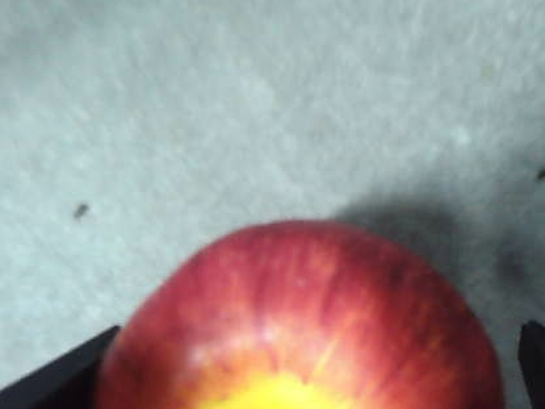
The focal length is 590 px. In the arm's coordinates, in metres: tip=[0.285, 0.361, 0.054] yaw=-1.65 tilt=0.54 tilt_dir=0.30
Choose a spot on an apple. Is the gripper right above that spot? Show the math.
Apple: at (302, 375)
Spot straight below the gripper: (329, 343)
Offset right in the picture ≈ 0.005 m (measured parallel to the ground, though from here the point appears left of the landing spot)
Offset up in the picture ≈ 0.000 m
Picture right, in the arm's axes = (cos(yaw), sin(yaw)) = (cos(-1.65), sin(-1.65)) = (-0.079, -0.997)
Picture up, in the arm's axes = (-sin(yaw), cos(yaw)) = (0.997, -0.079)
Move = offset right × picture right + offset up × picture up = 0.005 × (-0.079, -0.997) + 0.000 × (0.997, -0.079) = (0.000, -0.005) m
New position = tip + move = (0.285, 0.361) + (0.000, -0.005) = (0.285, 0.356) m
Length of the move = √(0.000² + (-0.005)²) = 0.005 m
Lined up (within 0.02 m)? 0.005 < 0.02, so yes
